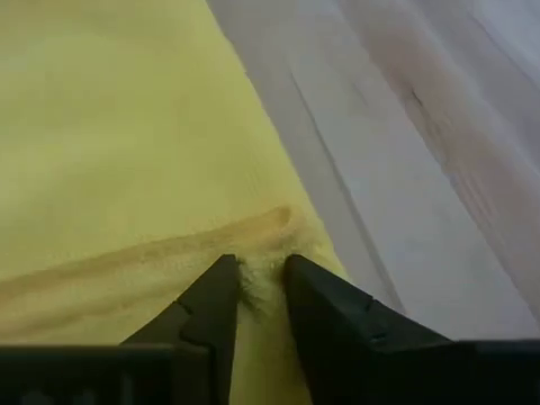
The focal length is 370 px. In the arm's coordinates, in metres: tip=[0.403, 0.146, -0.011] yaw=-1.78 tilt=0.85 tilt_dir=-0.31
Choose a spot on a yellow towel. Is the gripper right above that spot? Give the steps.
Yellow towel: at (257, 270)
Where the gripper would land: (260, 267)
Gap right in the image: about -0.002 m
Gap up in the image: about 0.000 m
Image right, in the arm's axes = (cos(yaw), sin(yaw)) = (cos(-1.78), sin(-1.78)) = (-0.208, -0.978)
Image up, in the arm's axes = (-sin(yaw), cos(yaw)) = (0.978, -0.208)
Move = gap right * image right + gap up * image up = -0.002 * (-0.208, -0.978) + 0.000 * (0.978, -0.208) = (0.000, 0.002) m
Goal = tip + move = (0.403, 0.146) + (0.000, 0.002) = (0.403, 0.148) m
Distance to move = sqrt(0.000^2 + 0.002^2) = 0.002 m
Lined up (within 0.02 m)? 0.002 < 0.02, so yes
